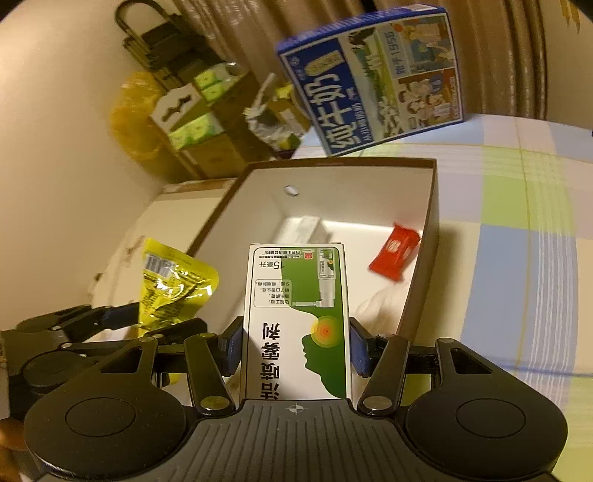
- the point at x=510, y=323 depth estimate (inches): 8
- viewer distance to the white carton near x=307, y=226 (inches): 14
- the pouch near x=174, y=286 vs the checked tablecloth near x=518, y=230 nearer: pouch
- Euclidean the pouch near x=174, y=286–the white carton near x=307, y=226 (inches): 8
